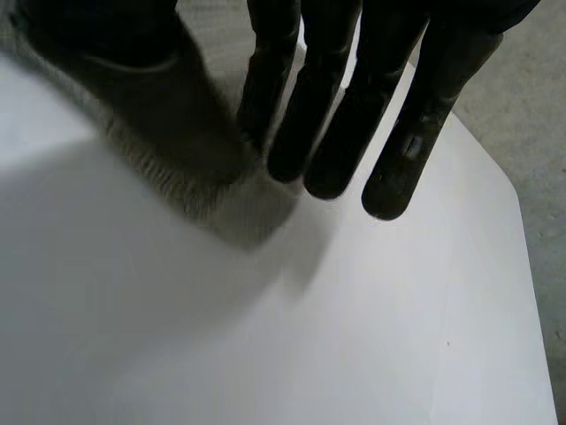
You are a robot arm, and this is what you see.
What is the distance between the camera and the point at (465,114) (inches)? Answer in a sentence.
Seen from the camera, the point at (465,114) lies at a depth of 22.7 in.
